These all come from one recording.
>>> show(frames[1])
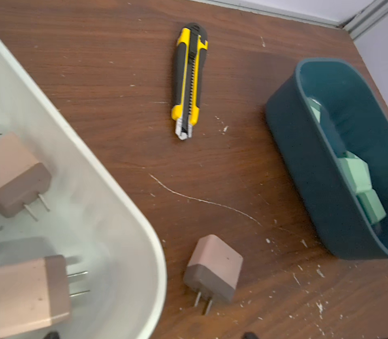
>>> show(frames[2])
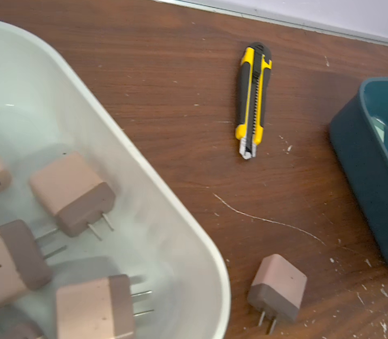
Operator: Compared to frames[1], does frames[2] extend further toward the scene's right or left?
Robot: Left
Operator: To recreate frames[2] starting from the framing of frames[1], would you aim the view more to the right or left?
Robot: Left
